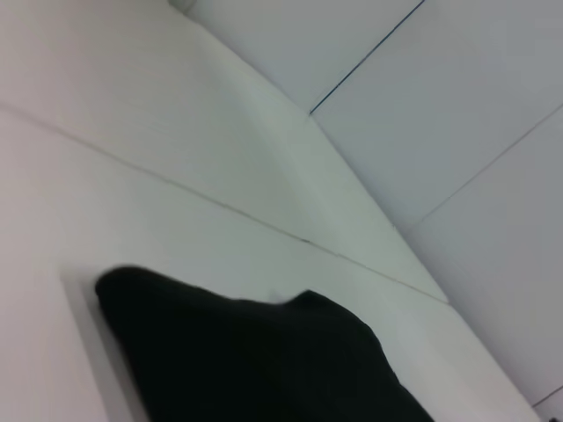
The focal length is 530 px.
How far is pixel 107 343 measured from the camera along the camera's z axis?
26.6cm

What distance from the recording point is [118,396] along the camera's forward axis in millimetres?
247

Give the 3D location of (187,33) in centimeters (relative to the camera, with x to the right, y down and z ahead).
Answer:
(-14.4, -29.7, 88.8)

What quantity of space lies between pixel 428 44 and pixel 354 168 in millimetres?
281

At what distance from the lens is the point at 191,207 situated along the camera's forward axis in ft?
1.45

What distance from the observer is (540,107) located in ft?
3.04

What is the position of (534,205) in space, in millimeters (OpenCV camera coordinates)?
(431, -14, 902)

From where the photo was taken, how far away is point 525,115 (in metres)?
0.94

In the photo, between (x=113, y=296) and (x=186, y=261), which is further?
(x=186, y=261)

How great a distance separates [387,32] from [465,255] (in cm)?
48.8

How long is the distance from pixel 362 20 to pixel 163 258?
0.87 metres

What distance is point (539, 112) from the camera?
92.7 cm

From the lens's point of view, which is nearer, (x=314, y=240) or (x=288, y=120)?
(x=314, y=240)

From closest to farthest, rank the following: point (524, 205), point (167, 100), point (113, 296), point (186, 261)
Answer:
point (113, 296)
point (186, 261)
point (167, 100)
point (524, 205)

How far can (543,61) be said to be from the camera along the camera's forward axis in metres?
0.94

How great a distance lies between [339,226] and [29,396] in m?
0.56

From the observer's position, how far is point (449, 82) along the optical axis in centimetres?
102.8
